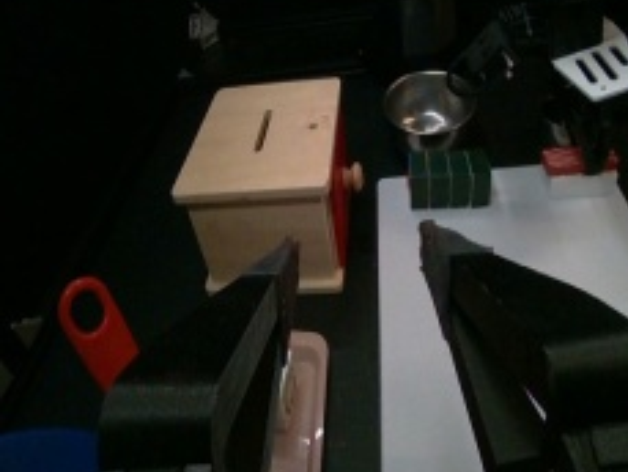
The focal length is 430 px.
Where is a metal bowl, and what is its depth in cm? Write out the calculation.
Position in the image: (426, 113)
Edge pixels: (385, 111), (473, 111)
Size in pixels = 473 - 385 = 88 px
Real size ~ 12.3 cm
Depth = focal length * real size / size in pixels = 430 * 12.3 / 88 = 60.1 cm
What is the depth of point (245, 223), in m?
0.425
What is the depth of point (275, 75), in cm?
77.4
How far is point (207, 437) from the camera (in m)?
0.069
